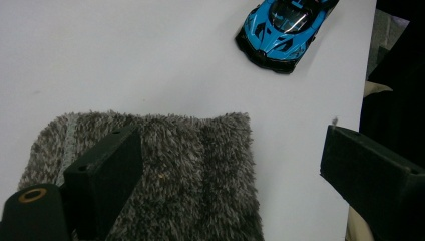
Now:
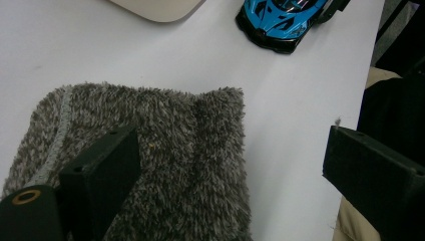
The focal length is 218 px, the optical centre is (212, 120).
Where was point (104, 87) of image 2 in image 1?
[110, 117]
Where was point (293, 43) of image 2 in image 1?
[292, 64]
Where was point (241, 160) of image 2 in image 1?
[253, 189]
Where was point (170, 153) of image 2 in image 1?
[180, 182]
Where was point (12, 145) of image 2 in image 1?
[10, 177]
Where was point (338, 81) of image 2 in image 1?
[336, 100]
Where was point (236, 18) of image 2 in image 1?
[235, 39]
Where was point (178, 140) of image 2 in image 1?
[187, 168]
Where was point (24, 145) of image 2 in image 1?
[26, 179]
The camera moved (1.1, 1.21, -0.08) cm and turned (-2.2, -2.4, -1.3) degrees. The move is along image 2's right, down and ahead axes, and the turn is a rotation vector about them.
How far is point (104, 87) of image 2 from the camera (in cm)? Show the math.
Match in image 1: (110, 117)
Lens distortion: small
Without the rotation = (110, 117) rotated by (2.2, 2.4, 1.3) degrees = (121, 107)
Parallax in y = 107 − 87 = 20 px
Pixels from centre = 107 − 120 = -13 px
Depth = (focal length × move down − pixels from centre × move ahead) / parallax = (218 × 1.21 − (-13) × (-0.08)) / 20 = (263.78 − 1.04) / 20 = 262.74 / 20 = 13.1 cm
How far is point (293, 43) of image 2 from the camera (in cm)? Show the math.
Match in image 1: (292, 64)
Lens distortion: small
Without the rotation = (292, 64) rotated by (2.2, 2.4, 1.3) degrees = (305, 56)
Parallax in y = 56 − 43 = 13 px
Pixels from centre = 56 − 120 = -64 px
Depth = (focal length × move down − pixels from centre × move ahead) / parallax = (218 × 1.21 − (-64) × (-0.08)) / 13 = (263.78 − 5.12) / 13 = 258.66 / 13 = 19.9 cm
